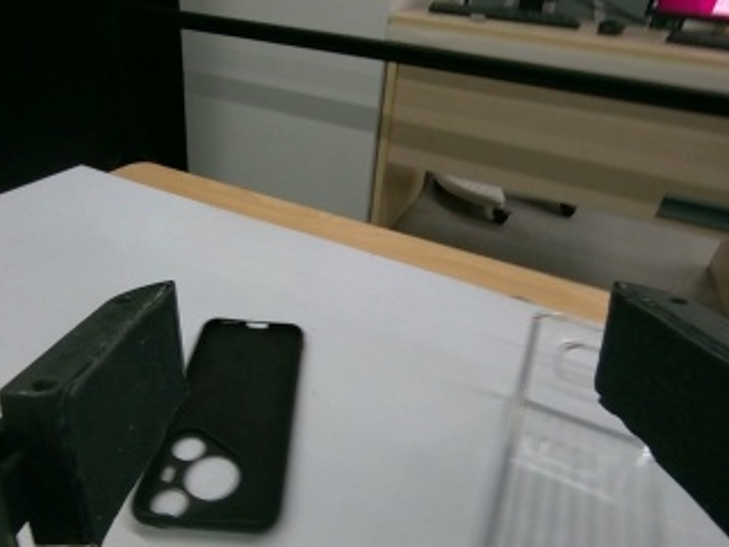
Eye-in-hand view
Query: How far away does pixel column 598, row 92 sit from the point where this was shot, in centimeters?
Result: 98.6cm or so.
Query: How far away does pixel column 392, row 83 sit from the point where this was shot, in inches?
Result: Roughly 57.3in.
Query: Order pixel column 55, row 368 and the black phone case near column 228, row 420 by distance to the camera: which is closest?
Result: I'd say pixel column 55, row 368.
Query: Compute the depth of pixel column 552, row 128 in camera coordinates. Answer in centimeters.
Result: Pixel column 552, row 128 sits about 135.4cm away.
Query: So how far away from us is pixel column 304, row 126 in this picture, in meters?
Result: Close to 1.607m.
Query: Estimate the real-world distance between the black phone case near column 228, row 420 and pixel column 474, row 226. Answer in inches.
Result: About 69.7in apart.
